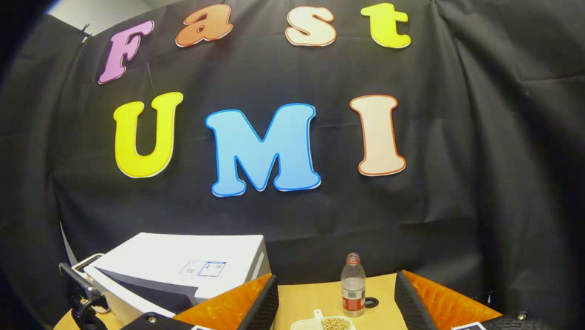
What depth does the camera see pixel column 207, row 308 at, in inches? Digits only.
3.8
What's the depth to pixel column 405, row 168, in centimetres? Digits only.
72.9
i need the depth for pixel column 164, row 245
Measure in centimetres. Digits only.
53.7
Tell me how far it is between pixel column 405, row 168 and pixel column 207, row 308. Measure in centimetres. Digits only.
76.7
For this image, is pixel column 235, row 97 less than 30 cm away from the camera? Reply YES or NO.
NO
